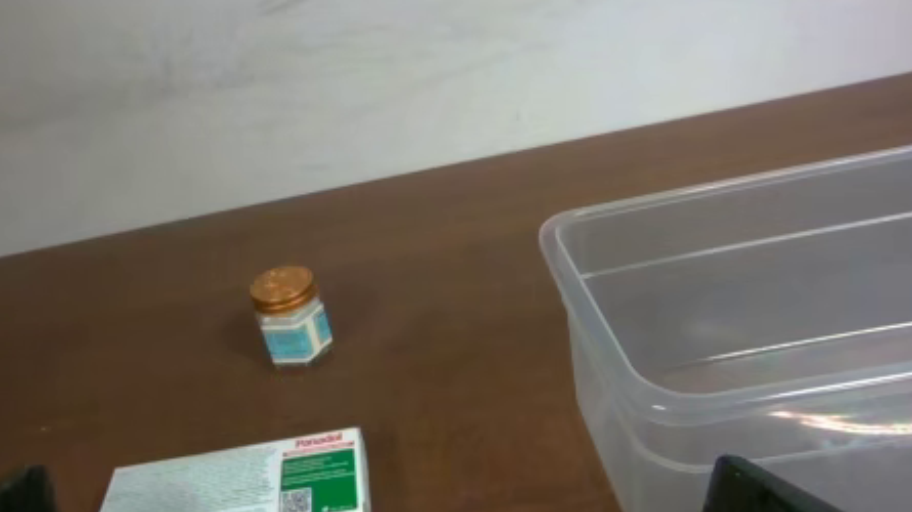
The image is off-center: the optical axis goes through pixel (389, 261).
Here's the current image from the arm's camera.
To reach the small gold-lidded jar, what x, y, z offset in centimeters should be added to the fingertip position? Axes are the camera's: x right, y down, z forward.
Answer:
(-5.7, -1.1, 29.2)
